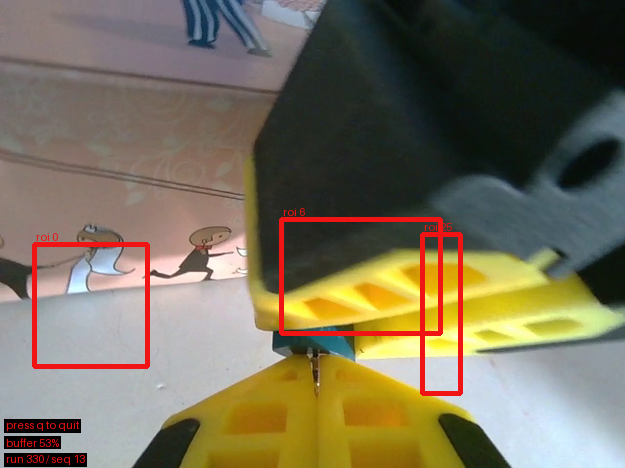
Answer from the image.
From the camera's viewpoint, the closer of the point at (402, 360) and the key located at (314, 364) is the key located at (314, 364).
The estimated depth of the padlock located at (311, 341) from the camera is 0.084 m.
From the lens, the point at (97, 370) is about 0.117 m away.
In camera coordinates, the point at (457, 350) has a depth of 0.087 m.
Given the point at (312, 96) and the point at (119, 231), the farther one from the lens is the point at (119, 231).
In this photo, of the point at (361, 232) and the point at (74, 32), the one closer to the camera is the point at (361, 232).
